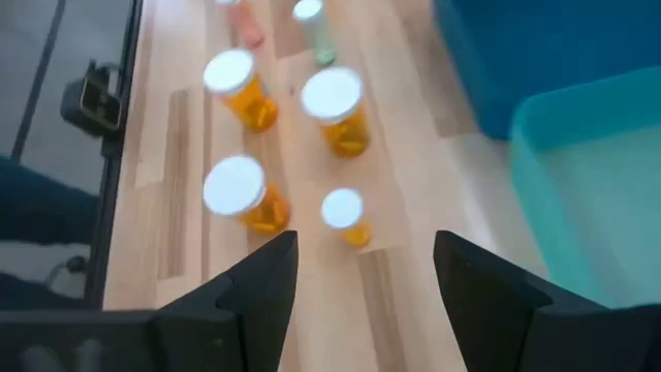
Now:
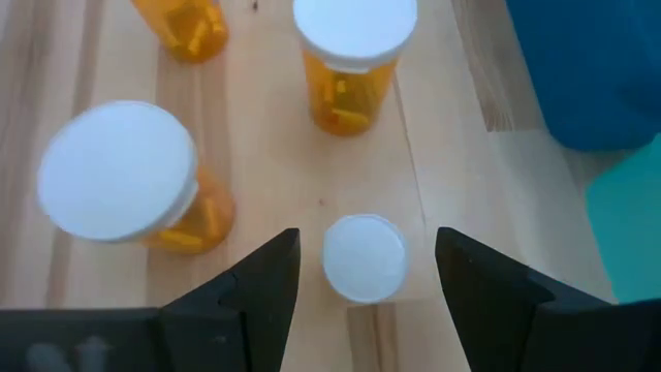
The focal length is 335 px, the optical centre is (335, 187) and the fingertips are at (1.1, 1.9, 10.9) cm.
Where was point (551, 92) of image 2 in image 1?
[476, 107]
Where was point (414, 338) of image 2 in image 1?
[399, 268]
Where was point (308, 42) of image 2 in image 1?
[310, 113]
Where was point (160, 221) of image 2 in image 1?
[253, 206]
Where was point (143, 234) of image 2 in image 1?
[246, 211]
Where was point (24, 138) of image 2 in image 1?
[181, 187]
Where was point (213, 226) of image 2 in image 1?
[279, 218]
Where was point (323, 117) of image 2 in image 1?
[337, 148]
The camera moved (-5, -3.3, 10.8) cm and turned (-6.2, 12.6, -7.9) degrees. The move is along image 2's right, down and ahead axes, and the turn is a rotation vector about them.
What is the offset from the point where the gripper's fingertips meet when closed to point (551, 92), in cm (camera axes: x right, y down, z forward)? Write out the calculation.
Same point in image 1: (476, 107)
Lens distortion: small
With the camera's turn undone = (476, 107) rotated by (6.2, -12.6, 7.9) degrees = (410, 89)
Shift in x = 410 - 551 = -141 px
Pixels from centre = 410 - 335 = 75 px
Depth = (focal length * move right - pixels from centre * move ahead) / shift = (335 * (-5) - 75 * 10.8) / (-141) = (-1675 - 810) / (-141) = -2485 / (-141) = 17.6 cm
Right of the camera ~ 11.5 cm
Down from the camera ~ -5.1 cm
Offset = (right, down, depth) - fingertips = (11.5, -5.1, 17.6) - (1.1, 1.9, 10.9) = (10.4, -7.0, 6.7) cm
Between the fingers? no
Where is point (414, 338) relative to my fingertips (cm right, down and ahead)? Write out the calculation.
Same point in image 1: (399, 268)
Lens distortion: small
With the camera's turn undone = (399, 268) rotated by (6.2, -12.6, 7.9) degrees = (315, 232)
Shift in y = 232 - 338 = -106 px
Pixels from centre = 232 - 187 = 45 px
Depth = (focal length * move down - pixels from centre * move ahead) / shift = (335 * (-3.3) - 45 * 10.8) / (-106) = (-1105.5 - 486) / (-106) = -1591.5 / (-106) = 15.0 cm
Right of the camera = (x - centre x) * depth / focal length = (414 - 335) * 15.0 / 335 = 3.5 cm
Down from the camera = (y - centre y) * depth / focal length = (338 - 187) * 15.0 / 335 = 6.8 cm
Offset = (right, down, depth) - fingertips = (3.5, 6.8, 15.0) - (1.1, 1.9, 10.9) = (2.4, 4.9, 4.1) cm
Between the fingers? no
